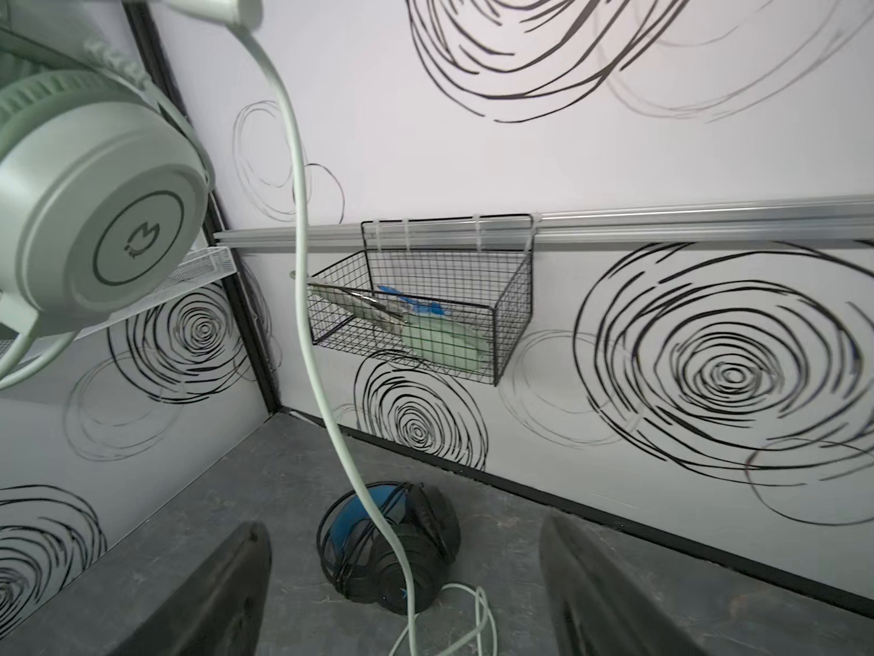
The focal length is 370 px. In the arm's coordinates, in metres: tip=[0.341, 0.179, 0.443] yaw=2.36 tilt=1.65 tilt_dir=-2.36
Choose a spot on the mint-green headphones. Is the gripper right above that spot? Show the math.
Mint-green headphones: pixel (78, 227)
Where the gripper would land: below the picture
Offset right in the picture ≈ -0.115 m
Offset up in the picture ≈ 0.079 m
Picture right, in the arm's axes = (cos(yaw), sin(yaw)) = (cos(2.36), sin(2.36)) = (-0.710, 0.704)
Picture up, in the arm's axes = (-sin(yaw), cos(yaw)) = (-0.704, -0.710)
Move = offset right · picture right + offset up · picture up = -0.115 · (-0.710, 0.704) + 0.079 · (-0.704, -0.710) = (0.026, -0.137) m
Goal = tip + move = (0.341, 0.179) + (0.026, -0.137) = (0.367, 0.042) m
Length of the move = √(0.026² + (-0.137)²) = 0.139 m
Lined up (within 0.02 m)? 0.139 ≥ 0.02, so no
